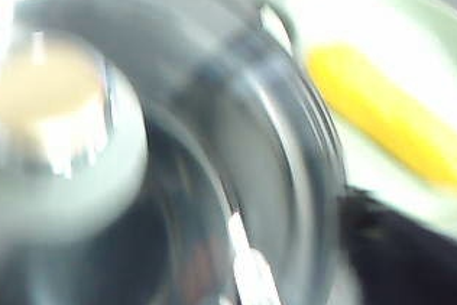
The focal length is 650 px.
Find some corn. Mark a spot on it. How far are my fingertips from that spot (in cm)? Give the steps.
Where the fingertips would meet: at (150, 210), depth ≈ 13.3 cm
Corn: at (405, 127), depth ≈ 41.4 cm
Ahead = object depth - fingertip depth = 41.4 - 13.3 = 28.1 cm
Right of the fingertips ≈ 16.0 cm
Down from the fingertips ≈ 0.5 cm
Distance = √(ahead² + right² + down²) = √(28.1² + 16.0² + 0.5²) = 32.3 cm
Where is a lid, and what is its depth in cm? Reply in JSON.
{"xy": [132, 148], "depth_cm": 22.8}
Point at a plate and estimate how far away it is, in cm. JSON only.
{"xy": [437, 55], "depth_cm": 48.4}
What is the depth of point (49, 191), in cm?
21.8
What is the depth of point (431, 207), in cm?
41.8
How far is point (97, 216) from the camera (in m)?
0.115
